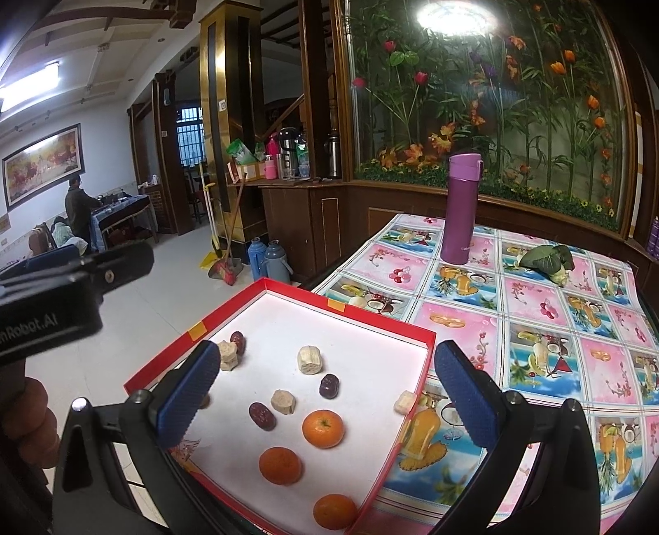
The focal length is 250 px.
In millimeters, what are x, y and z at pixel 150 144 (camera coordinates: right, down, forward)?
(-3074, -2213, 3219)

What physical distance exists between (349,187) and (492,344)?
137.9 centimetres

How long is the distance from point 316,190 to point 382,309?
4.166 ft

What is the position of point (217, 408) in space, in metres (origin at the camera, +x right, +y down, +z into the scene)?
(-0.110, 0.139, 0.213)

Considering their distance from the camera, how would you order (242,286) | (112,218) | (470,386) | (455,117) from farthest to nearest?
(112,218) → (242,286) → (455,117) → (470,386)

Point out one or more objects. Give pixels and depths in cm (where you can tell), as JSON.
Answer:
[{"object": "person", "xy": [78, 210]}, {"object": "red tray", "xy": [350, 311], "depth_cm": 32.5}, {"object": "desk", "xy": [556, 329]}, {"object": "purple flask", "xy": [459, 208], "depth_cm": 42.3}]

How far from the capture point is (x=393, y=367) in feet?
0.863

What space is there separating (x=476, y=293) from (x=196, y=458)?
45.5cm

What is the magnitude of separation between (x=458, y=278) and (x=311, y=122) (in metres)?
1.430

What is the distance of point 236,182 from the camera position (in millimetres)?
1846

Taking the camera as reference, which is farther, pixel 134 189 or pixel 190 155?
pixel 190 155

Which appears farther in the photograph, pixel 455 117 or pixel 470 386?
pixel 455 117

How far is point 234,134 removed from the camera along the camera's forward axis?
1.794 meters

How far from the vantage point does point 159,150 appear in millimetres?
2724

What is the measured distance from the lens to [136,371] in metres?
1.118

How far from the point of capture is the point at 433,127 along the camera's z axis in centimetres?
113.0

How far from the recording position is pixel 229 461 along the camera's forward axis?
164mm

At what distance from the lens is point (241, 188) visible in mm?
1778
